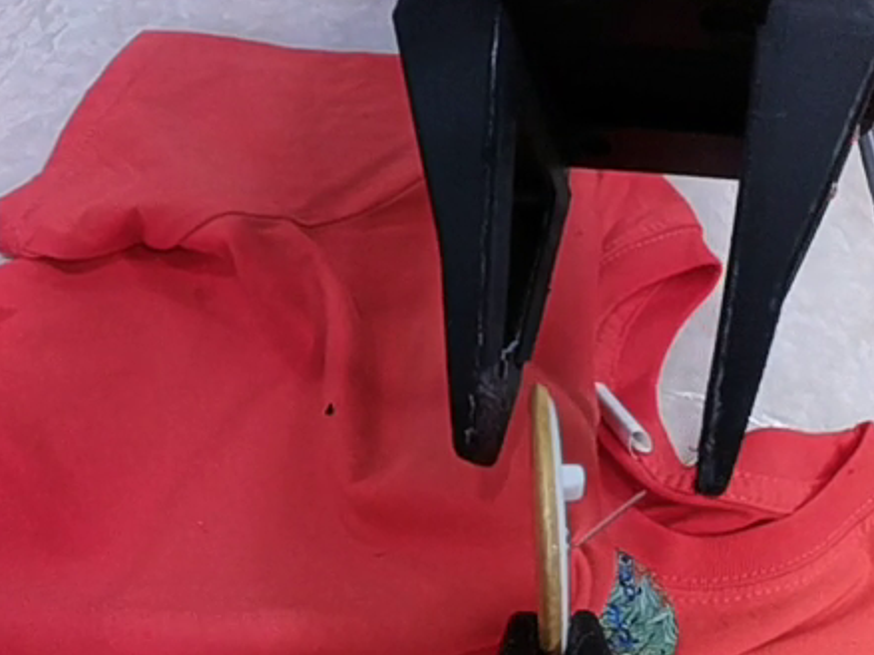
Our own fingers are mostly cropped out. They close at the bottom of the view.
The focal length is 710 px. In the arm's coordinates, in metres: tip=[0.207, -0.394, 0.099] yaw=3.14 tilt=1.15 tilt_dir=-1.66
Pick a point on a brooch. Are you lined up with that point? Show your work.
Brooch: pixel (548, 508)
Where the gripper would land, going straight down: (550, 638)
Offset right in the image ~ -0.004 m
Offset up in the image ~ 0.013 m
Image right, in the arm's axes = (cos(yaw), sin(yaw)) = (cos(3.14), sin(3.14)) = (-1.000, 0.002)
Image up, in the arm's axes = (-sin(yaw), cos(yaw)) = (-0.002, -1.000)
Move = offset right * image right + offset up * image up = -0.004 * (-1.000, 0.002) + 0.013 * (-0.002, -1.000) = (0.004, -0.013) m
New position = tip + move = (0.207, -0.394) + (0.004, -0.013) = (0.211, -0.407) m
Length of the move = sqrt(0.004**2 + (-0.013)**2) = 0.014 m
Lined up (within 0.02 m)? 0.014 < 0.02, so yes
